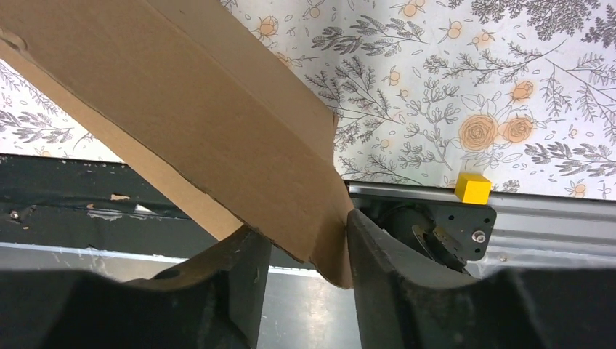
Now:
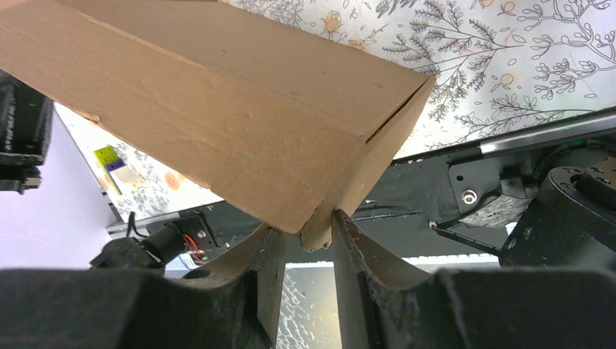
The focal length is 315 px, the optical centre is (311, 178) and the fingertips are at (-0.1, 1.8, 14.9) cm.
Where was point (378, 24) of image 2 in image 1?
[310, 53]
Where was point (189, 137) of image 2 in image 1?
[175, 121]
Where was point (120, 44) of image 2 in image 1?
out of view
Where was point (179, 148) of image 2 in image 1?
[165, 133]
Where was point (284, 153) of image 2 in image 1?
[277, 169]
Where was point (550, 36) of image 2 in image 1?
[419, 126]
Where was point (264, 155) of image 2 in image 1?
[259, 167]
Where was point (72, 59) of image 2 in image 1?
out of view
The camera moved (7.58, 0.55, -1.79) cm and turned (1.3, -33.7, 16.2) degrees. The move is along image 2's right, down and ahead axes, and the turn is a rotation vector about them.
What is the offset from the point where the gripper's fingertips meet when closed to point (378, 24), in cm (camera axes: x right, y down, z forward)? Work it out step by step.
Same point in image 1: (310, 53)
Lens distortion: small
With the camera's turn undone = (310, 53) rotated by (-1.3, 33.7, -16.2) degrees = (472, 20)
Disparity in x = 472 - 378 = 94 px
Pixels from centre = 472 - 311 = 161 px
Depth = (focal length * move right - pixels from centre * move ahead) / disparity = (315 * 7.58 - 161 * (-1.79)) / 94 = (2387.7 - (-288.19)) / 94 = 2675.89 / 94 = 28.5 cm
Right of the camera ~ 6.2 cm
Down from the camera ~ -14.0 cm
From the fingertips = (right, down, depth) - fingertips = (6.2, -14.0, 28.5) - (-0.1, 1.8, 14.9) = (6.3, -15.8, 13.6) cm
Between the fingers? no
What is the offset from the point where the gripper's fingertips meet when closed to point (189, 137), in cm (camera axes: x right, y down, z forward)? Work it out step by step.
Same point in image 1: (175, 121)
Lens distortion: small
With the camera's turn undone = (175, 121) rotated by (-1.3, 33.7, -16.2) degrees = (358, 144)
Disparity in x = 358 - 189 = 169 px
Pixels from centre = 358 - 311 = 47 px
Depth = (focal length * move right - pixels from centre * move ahead) / disparity = (315 * 7.58 - 47 * (-1.79)) / 169 = (2387.7 - (-84.13)) / 169 = 2471.83 / 169 = 14.6 cm
Right of the camera = (x - centre x) * depth / focal length = (189 - 311) * 14.6 / 315 = -5.7 cm
Down from the camera = (y - centre y) * depth / focal length = (137 - 178) * 14.6 / 315 = -1.9 cm
From the fingertips = (right, down, depth) - fingertips = (-5.7, -1.9, 14.6) - (-0.1, 1.8, 14.9) = (-5.6, -3.7, -0.3) cm
Between the fingers? no
